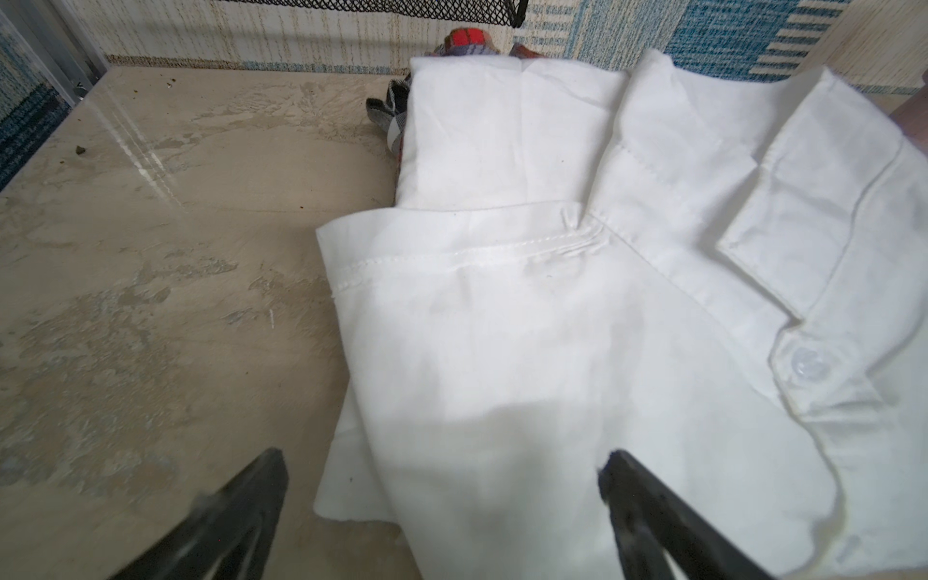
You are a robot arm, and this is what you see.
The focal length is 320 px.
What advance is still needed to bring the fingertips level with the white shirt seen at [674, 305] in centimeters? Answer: 5.1 centimeters
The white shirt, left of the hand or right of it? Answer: Right
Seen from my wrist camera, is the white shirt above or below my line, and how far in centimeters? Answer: 2.2 centimeters up
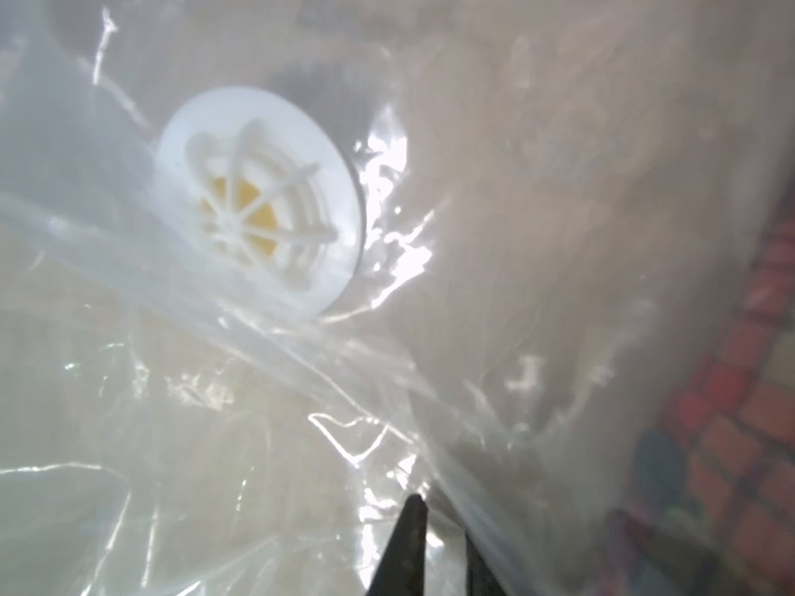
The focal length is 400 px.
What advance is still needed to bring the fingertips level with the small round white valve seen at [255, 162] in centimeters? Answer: 2.6 centimeters
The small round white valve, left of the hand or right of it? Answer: Left
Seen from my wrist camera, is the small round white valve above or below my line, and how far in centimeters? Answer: 7.4 centimeters up
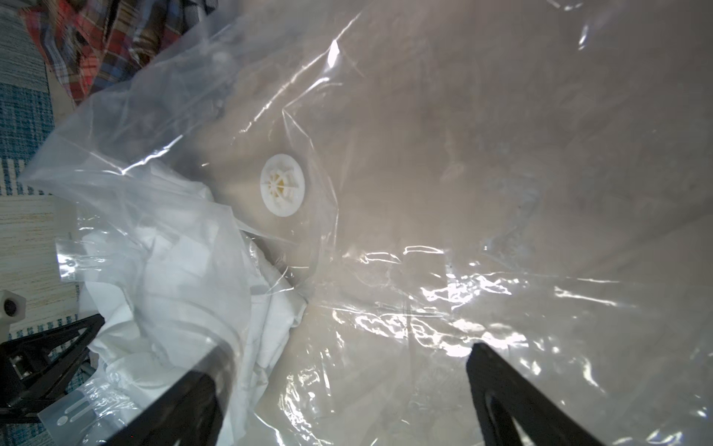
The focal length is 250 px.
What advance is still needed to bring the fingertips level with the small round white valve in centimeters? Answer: 17.2 centimeters
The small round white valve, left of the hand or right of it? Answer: Left
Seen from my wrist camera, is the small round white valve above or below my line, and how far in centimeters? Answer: 1.5 centimeters up
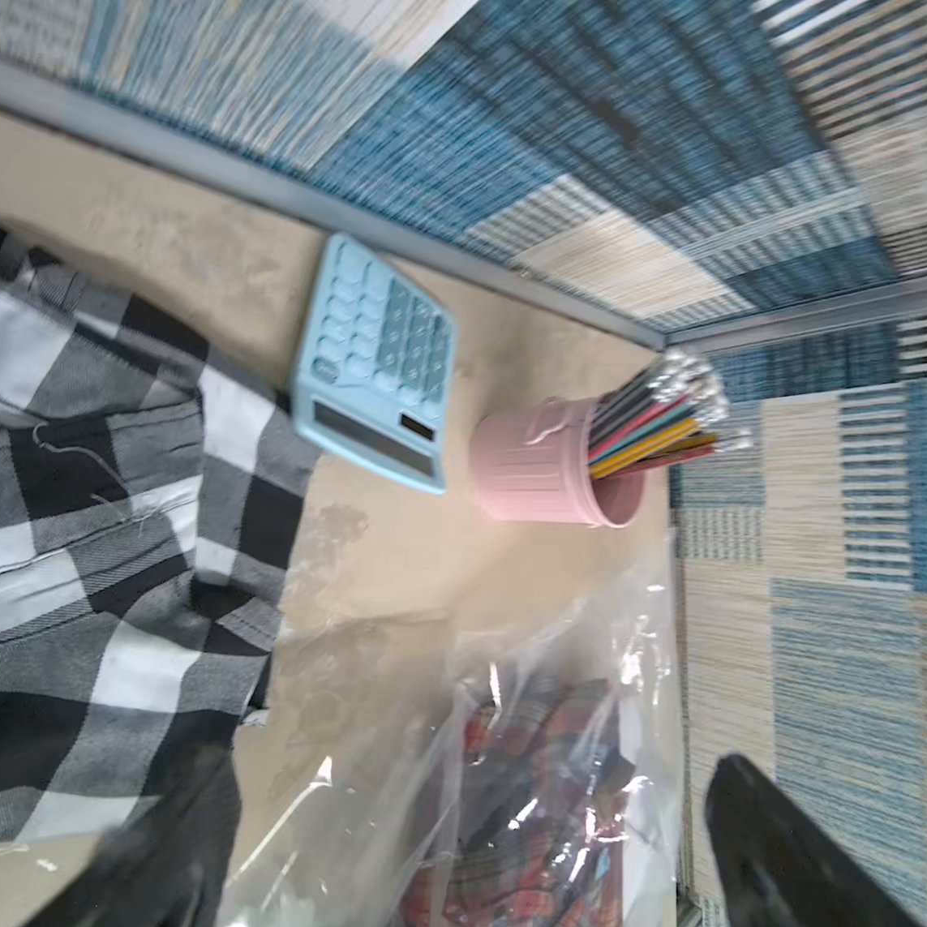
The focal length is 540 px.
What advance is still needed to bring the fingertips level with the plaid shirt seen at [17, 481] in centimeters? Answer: 13.1 centimeters
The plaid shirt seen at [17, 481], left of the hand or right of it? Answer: Left
